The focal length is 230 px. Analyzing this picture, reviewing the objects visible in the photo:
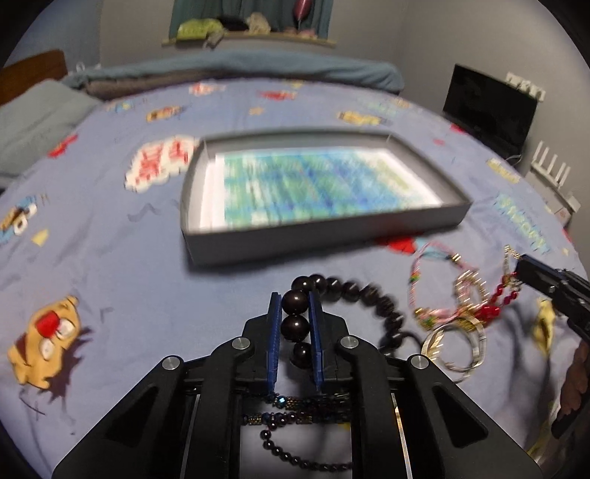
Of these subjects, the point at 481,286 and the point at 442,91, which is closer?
the point at 481,286

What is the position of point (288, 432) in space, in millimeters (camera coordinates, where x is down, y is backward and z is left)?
(104, -91, 4)

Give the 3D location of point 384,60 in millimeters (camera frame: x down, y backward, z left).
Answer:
(-1957, -1805, -974)

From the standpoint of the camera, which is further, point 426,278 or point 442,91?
point 442,91

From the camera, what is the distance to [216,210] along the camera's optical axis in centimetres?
21.5

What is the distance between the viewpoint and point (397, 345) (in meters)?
0.126

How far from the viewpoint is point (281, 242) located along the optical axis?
16.8 centimetres

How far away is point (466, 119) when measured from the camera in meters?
1.116

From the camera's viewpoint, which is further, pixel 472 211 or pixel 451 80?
pixel 451 80

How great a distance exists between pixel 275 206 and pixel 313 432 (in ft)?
0.635

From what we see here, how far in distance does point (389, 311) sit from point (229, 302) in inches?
4.37

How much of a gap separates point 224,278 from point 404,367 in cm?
13.5

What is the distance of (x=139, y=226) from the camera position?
188mm

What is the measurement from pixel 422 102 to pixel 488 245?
80.25 inches

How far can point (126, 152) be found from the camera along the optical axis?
294mm

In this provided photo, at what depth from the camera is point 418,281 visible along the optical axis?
0.554 feet

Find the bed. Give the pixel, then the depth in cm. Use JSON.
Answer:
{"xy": [109, 257], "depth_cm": 15.8}

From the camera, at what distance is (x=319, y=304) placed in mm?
104
